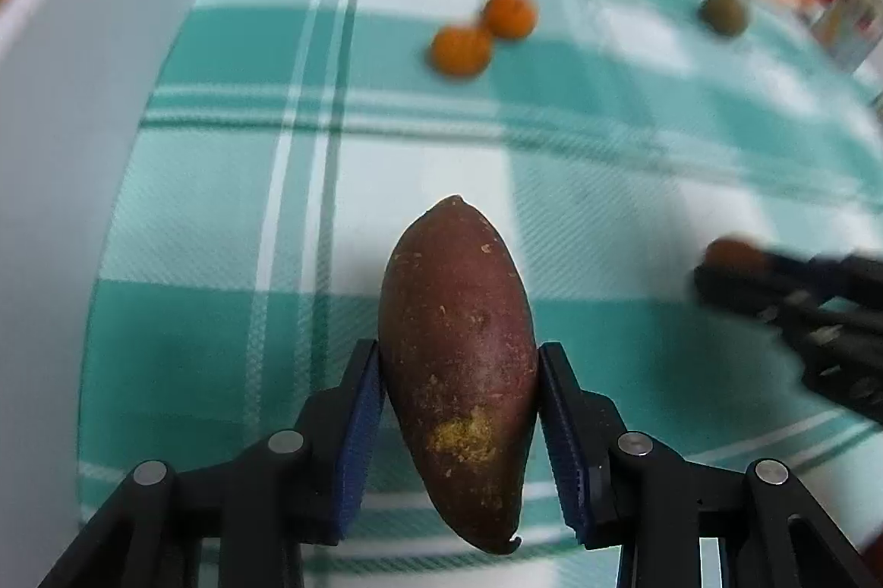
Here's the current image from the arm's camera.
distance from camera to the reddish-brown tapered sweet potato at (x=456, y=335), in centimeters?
10.1 cm.
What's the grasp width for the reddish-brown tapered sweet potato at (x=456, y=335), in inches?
1.4 in.
